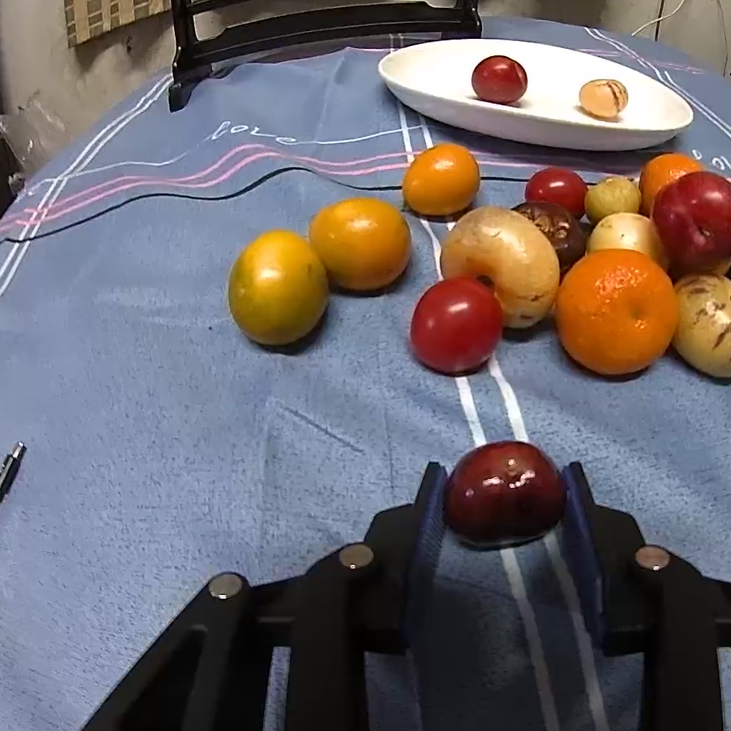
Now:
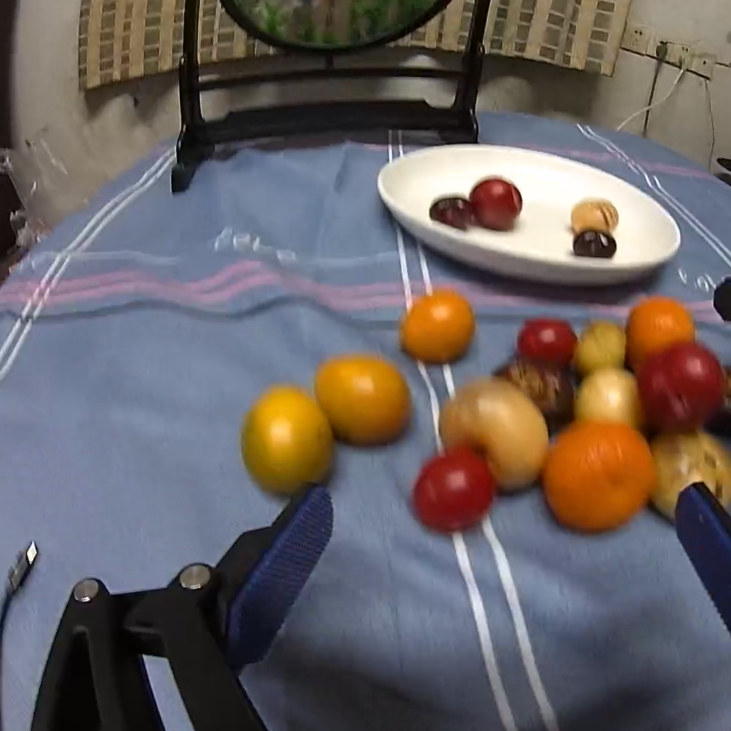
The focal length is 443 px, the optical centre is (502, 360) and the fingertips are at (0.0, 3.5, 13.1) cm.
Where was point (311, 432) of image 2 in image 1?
[301, 268]
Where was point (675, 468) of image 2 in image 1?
[700, 307]
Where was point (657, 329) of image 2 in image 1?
[672, 180]
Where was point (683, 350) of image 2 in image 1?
[701, 179]
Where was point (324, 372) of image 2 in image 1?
[319, 217]
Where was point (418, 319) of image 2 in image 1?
[419, 170]
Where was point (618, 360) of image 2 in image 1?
[632, 206]
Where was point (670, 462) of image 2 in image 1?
[694, 302]
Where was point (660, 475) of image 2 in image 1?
[684, 316]
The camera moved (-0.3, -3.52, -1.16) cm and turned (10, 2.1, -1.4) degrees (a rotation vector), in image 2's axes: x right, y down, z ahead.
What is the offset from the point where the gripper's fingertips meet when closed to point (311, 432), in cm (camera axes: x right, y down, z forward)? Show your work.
In image 1: (301, 268)
Lens distortion: too large to triangulate
Depth ≈ 14.9 cm
Right of the camera ≈ -6.9 cm
Down from the camera ≈ 2.6 cm
Offset = (right, down, depth) − fingertips = (-6.9, 2.6, 14.9) − (0.0, 3.5, 13.1) = (-6.9, -0.9, 1.8) cm
Between the fingers? no
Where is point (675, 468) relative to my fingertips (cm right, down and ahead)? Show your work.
In image 1: (700, 307)
Lens distortion: too large to triangulate
Depth ≈ 16.5 cm
Right of the camera ≈ 7.0 cm
Down from the camera ≈ 4.3 cm
Offset = (right, down, depth) − fingertips = (7.0, 4.3, 16.5) − (0.0, 3.5, 13.1) = (7.0, 0.8, 3.4) cm
Between the fingers? no
